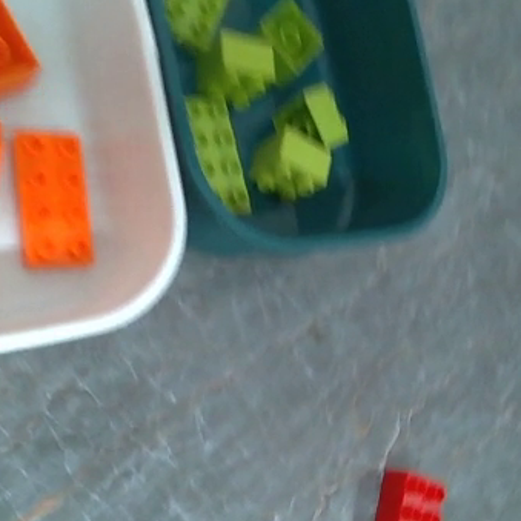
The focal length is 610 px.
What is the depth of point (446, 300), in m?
0.413
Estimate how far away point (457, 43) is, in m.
0.451
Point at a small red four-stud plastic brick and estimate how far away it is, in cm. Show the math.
Pixel: (408, 514)
Edges: (377, 507), (440, 519)
Size in the image = sqrt((440 - 377)**2 + (519 - 507)**2) = 64 px
Real size ~ 3.7 cm
Depth = focal length * real size / size in the image = 610 * 3.7 / 64 = 35.3 cm
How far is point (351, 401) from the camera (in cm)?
36.5
